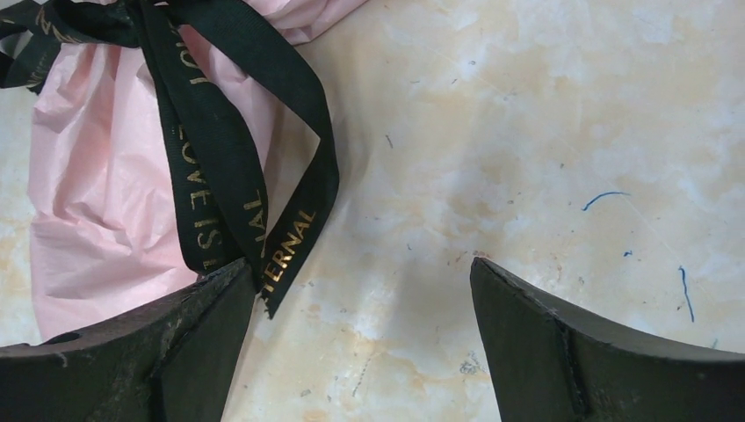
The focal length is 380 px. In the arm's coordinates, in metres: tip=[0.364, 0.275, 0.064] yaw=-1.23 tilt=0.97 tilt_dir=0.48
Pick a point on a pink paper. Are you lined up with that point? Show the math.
Pink paper: at (107, 261)
Where the gripper would land if lowered straight down: (382, 261)
Error right in the image ≈ -0.140 m
Error up in the image ≈ -0.001 m
Image right, in the arm's axes = (cos(yaw), sin(yaw)) = (cos(-1.23), sin(-1.23)) = (0.334, -0.942)
Image up, in the arm's axes = (-sin(yaw), cos(yaw)) = (0.942, 0.334)
Move = error right · image right + error up · image up = -0.140 · (0.334, -0.942) + (-0.001) · (0.942, 0.334) = (-0.048, 0.132) m
Target = tip + move = (0.364, 0.275) + (-0.048, 0.132) = (0.316, 0.407) m
Distance to move = √((-0.048)² + 0.132²) = 0.140 m
Lined up (within 0.02 m)? 0.140 ≥ 0.02, so no
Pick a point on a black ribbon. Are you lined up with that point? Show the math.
Black ribbon: at (220, 200)
Where the gripper would land if lowered straight down: (382, 261)
Error right in the image ≈ -0.054 m
Error up in the image ≈ 0.025 m
Image right, in the arm's axes = (cos(yaw), sin(yaw)) = (cos(-1.23), sin(-1.23)) = (0.334, -0.942)
Image up, in the arm's axes = (-sin(yaw), cos(yaw)) = (0.942, 0.334)
Move = error right · image right + error up · image up = -0.054 · (0.334, -0.942) + 0.025 · (0.942, 0.334) = (0.006, 0.059) m
Target = tip + move = (0.364, 0.275) + (0.006, 0.059) = (0.370, 0.334) m
Distance to move = √(0.006² + 0.059²) = 0.059 m
Lined up (within 0.02 m)? 0.059 ≥ 0.02, so no
